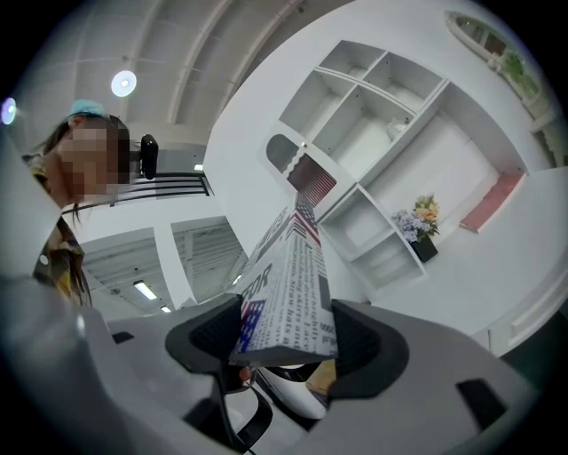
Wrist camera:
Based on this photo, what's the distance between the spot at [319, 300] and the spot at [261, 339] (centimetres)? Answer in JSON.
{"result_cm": 4.5}
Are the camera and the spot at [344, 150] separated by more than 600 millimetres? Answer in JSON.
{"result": false}
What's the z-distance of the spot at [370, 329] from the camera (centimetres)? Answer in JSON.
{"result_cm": 5.0}
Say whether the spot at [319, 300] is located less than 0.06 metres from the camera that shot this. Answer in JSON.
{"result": false}
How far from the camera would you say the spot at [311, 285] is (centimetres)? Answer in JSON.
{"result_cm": 8.9}
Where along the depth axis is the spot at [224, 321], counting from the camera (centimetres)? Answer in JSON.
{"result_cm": 7.0}
